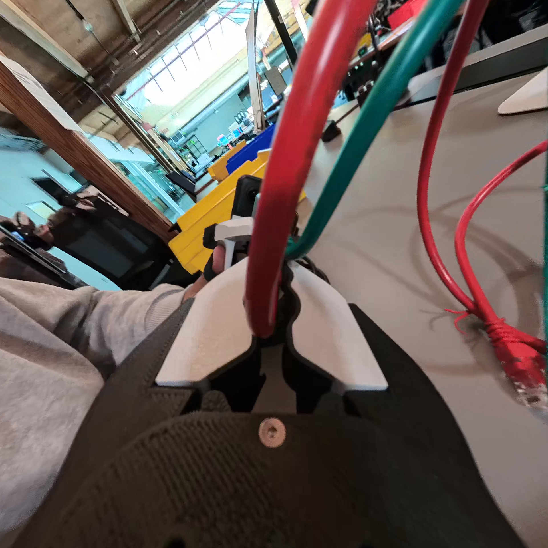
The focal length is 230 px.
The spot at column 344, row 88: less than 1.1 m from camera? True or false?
false
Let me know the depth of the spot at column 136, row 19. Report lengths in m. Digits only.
4.49
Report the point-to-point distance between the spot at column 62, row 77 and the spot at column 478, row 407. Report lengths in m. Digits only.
7.03
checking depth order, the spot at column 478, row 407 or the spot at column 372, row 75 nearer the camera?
spot at column 478, row 407
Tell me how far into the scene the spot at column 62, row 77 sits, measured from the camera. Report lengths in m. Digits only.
4.36
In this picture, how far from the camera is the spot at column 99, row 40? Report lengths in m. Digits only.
4.27
